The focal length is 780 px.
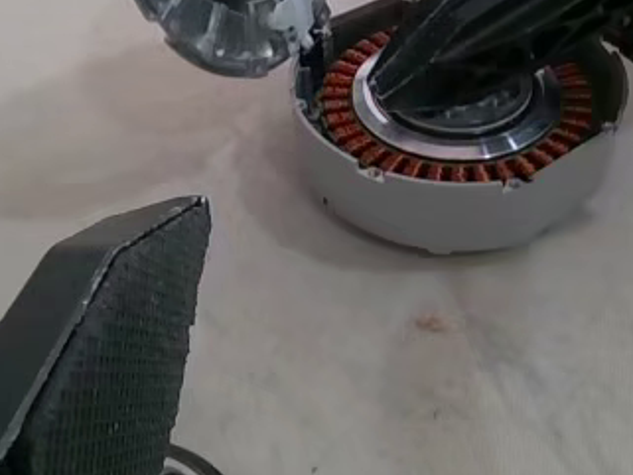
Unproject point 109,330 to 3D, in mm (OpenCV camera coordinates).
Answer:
(-18, 8, 73)

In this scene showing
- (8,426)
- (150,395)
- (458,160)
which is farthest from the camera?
(458,160)

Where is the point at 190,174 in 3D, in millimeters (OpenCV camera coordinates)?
(-30, -15, 188)

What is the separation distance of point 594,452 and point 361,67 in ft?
0.313

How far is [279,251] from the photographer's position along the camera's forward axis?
0.172 meters

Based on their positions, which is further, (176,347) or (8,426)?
(176,347)

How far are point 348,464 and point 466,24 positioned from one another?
0.091m

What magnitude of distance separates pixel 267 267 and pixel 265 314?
1.2cm

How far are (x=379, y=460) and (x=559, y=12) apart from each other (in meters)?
0.097

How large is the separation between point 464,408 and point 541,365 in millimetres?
18

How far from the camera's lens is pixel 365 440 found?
14.1cm

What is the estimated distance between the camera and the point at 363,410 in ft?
0.478

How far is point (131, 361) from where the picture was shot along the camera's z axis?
7.8cm

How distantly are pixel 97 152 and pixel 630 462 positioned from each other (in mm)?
138

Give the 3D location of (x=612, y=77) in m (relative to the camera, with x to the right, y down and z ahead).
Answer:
(0.066, -0.035, 0.165)

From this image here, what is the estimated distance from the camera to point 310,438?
14.2cm

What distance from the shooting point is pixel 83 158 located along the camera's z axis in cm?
19.4

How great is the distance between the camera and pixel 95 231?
0.276 feet

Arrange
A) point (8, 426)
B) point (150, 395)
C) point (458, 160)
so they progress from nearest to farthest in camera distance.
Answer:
point (8, 426), point (150, 395), point (458, 160)

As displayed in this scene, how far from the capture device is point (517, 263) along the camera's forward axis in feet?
0.544

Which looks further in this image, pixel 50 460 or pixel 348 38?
pixel 348 38

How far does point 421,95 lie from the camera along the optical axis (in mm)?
166

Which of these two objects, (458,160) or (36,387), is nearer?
(36,387)
